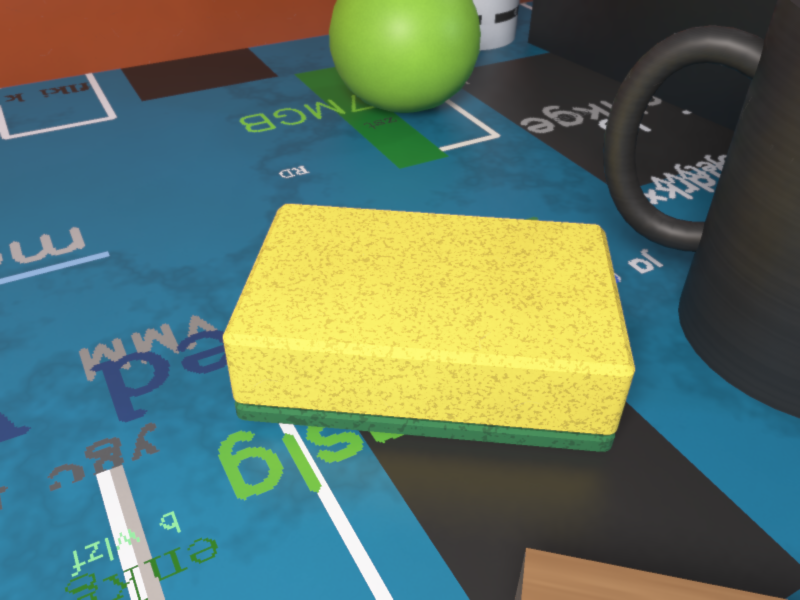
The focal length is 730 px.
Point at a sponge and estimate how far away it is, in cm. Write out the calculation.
Position in the image: (432, 328)
Edge pixels: (236, 306), (628, 340)
Span in the image = sqrt((628 - 236)^2 + (340 - 306)^2) = 393 px
Physical span ≈ 10.3 cm
Distance = focal length * physical span / span in the image = 730 * 10.3 / 393 = 19.1 cm
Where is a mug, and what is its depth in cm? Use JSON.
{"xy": [746, 210], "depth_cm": 19.9}
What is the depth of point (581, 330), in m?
0.191
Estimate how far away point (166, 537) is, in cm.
17.7
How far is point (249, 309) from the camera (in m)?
0.195
